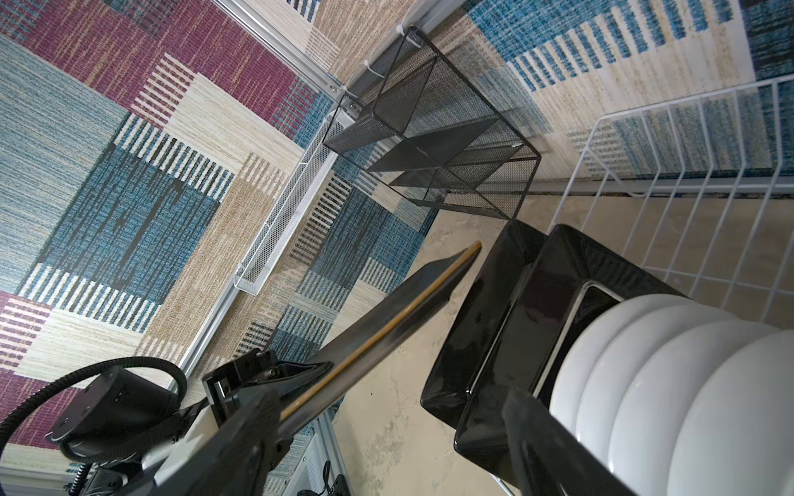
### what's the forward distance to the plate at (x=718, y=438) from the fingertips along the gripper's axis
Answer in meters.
around 0.036m

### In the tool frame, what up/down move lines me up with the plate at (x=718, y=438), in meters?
down: 0.077m

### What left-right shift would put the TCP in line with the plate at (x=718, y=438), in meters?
right: 0.186m

